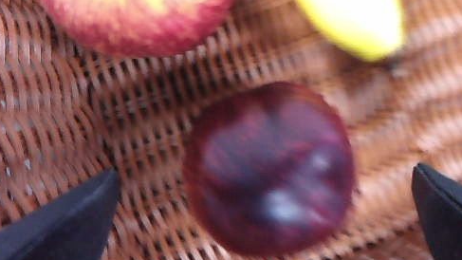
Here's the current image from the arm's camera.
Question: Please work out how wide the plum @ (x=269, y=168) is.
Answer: 56 millimeters

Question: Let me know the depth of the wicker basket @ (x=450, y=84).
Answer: 170 millimeters

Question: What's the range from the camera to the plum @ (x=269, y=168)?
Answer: 125 millimeters

